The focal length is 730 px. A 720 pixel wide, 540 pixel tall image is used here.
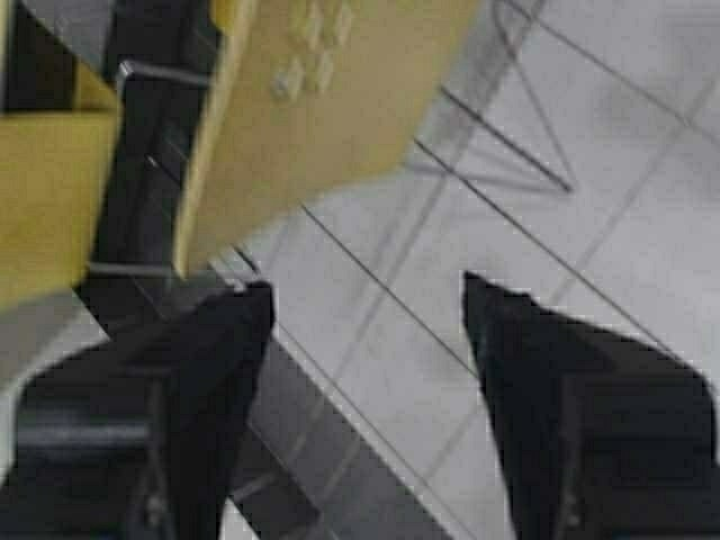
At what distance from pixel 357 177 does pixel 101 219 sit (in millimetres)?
1333

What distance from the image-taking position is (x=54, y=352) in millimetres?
1673

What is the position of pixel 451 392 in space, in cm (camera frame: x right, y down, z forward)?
(11.6, 26.6, 138.8)

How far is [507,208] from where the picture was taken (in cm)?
123.9

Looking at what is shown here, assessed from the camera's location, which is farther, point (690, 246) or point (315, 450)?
point (315, 450)

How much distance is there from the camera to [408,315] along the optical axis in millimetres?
1417

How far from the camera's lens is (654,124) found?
106.6cm

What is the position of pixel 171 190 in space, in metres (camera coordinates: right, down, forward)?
(-0.543, -0.156, 1.789)

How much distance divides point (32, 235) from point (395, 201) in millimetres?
627

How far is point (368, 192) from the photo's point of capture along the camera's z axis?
1.418 m

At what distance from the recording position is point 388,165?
79.7 cm

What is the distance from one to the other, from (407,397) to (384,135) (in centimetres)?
85.1

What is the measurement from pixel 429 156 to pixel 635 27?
41.8cm

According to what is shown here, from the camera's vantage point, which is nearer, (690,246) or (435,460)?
(690,246)

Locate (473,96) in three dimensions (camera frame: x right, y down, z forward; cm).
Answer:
(14.0, -27.0, 123.9)

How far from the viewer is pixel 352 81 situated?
0.574 m

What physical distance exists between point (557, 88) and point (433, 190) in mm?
296

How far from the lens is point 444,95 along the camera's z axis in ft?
4.181

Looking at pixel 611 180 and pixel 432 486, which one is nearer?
pixel 611 180

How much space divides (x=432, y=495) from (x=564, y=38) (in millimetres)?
917

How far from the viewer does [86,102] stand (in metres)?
1.211
